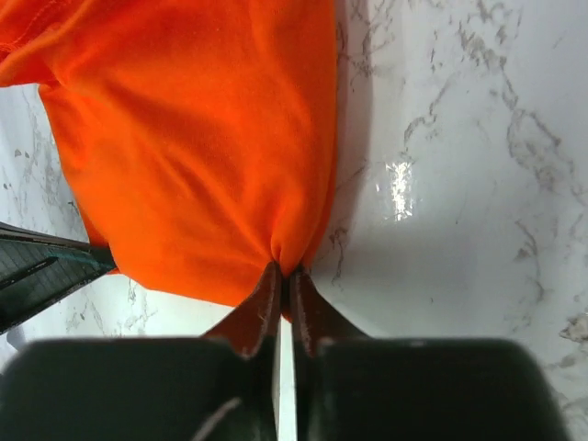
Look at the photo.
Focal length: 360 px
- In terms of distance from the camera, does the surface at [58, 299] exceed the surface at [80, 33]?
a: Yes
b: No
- a
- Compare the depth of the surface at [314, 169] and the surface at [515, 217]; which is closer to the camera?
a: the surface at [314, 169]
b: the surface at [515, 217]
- b
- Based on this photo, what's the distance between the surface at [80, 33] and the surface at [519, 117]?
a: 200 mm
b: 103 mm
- a
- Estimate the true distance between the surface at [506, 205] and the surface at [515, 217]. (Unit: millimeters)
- 4 mm
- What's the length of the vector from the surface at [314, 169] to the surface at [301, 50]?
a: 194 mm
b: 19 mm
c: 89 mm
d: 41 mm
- d
